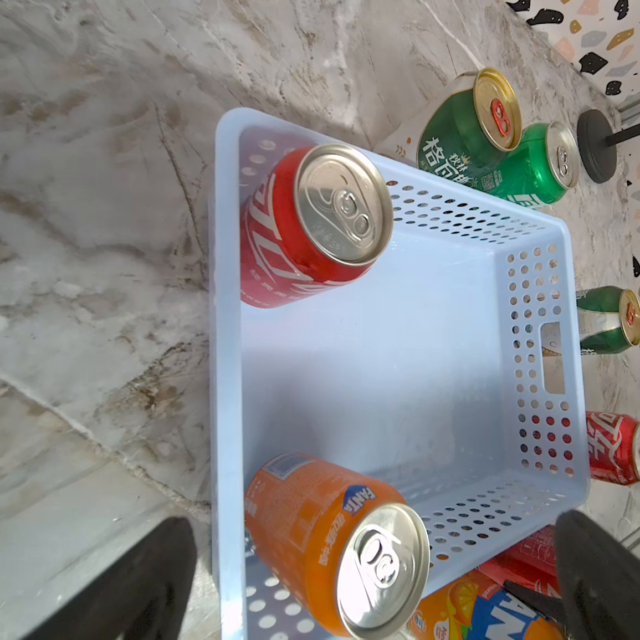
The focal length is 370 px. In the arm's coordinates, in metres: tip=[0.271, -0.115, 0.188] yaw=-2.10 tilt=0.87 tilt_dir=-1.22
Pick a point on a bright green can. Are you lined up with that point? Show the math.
Bright green can: pixel (536, 174)
Going straight down, the gripper lands at: (246, 468)
Error right in the picture ≈ 0.216 m
Error up in the picture ≈ 0.193 m
Picture right, in the arm's axes = (cos(yaw), sin(yaw)) = (cos(-2.10), sin(-2.10)) = (-0.505, -0.863)
Picture up, in the arm's axes = (-sin(yaw), cos(yaw)) = (0.863, -0.505)
Move = error right × picture right + error up × picture up = 0.216 × (-0.505, -0.863) + 0.193 × (0.863, -0.505) = (0.057, -0.284) m
Target = tip + move = (0.271, -0.115) + (0.057, -0.284) = (0.328, -0.399) m
Distance to move = √(0.057² + (-0.284)²) = 0.290 m
Lined up (within 0.02 m)? 0.290 ≥ 0.02, so no
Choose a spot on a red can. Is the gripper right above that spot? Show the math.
Red can: pixel (318, 216)
Going straight down, the gripper lands at: (246, 468)
Error right in the picture ≈ 0.013 m
Error up in the picture ≈ 0.104 m
Picture right, in the arm's axes = (cos(yaw), sin(yaw)) = (cos(-2.10), sin(-2.10)) = (-0.505, -0.863)
Picture up, in the arm's axes = (-sin(yaw), cos(yaw)) = (0.863, -0.505)
Move = error right × picture right + error up × picture up = 0.013 × (-0.505, -0.863) + 0.104 × (0.863, -0.505) = (0.083, -0.064) m
Target = tip + move = (0.271, -0.115) + (0.083, -0.064) = (0.354, -0.179) m
Distance to move = √(0.083² + (-0.064)²) = 0.105 m
Lined up (within 0.02 m)? 0.105 ≥ 0.02, so no
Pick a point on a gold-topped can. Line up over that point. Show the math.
Gold-topped can: pixel (466, 131)
Going straight down, the gripper lands at: (246, 468)
Error right in the picture ≈ 0.129 m
Error up in the picture ≈ 0.195 m
Picture right, in the arm's axes = (cos(yaw), sin(yaw)) = (cos(-2.10), sin(-2.10)) = (-0.505, -0.863)
Picture up, in the arm's axes = (-sin(yaw), cos(yaw)) = (0.863, -0.505)
Move = error right × picture right + error up × picture up = 0.129 × (-0.505, -0.863) + 0.195 × (0.863, -0.505) = (0.103, -0.210) m
Target = tip + move = (0.271, -0.115) + (0.103, -0.210) = (0.374, -0.325) m
Distance to move = √(0.103² + (-0.210)²) = 0.234 m
Lined up before moving (within 0.02 m)? 0.234 ≥ 0.02, so no
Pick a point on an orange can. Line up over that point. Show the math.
Orange can: pixel (337, 532)
Going straight down, the gripper lands at: (246, 468)
Error right in the picture ≈ 0.033 m
Error up in the picture ≈ -0.026 m
Picture right, in the arm's axes = (cos(yaw), sin(yaw)) = (cos(-2.10), sin(-2.10)) = (-0.505, -0.863)
Picture up, in the arm's axes = (-sin(yaw), cos(yaw)) = (0.863, -0.505)
Move = error right × picture right + error up × picture up = 0.033 × (-0.505, -0.863) + (-0.026) × (0.863, -0.505) = (-0.039, -0.015) m
Target = tip + move = (0.271, -0.115) + (-0.039, -0.015) = (0.232, -0.130) m
Distance to move = √((-0.039)² + (-0.015)²) = 0.042 m
Lined up before moving (within 0.02 m)? 0.042 ≥ 0.02, so no
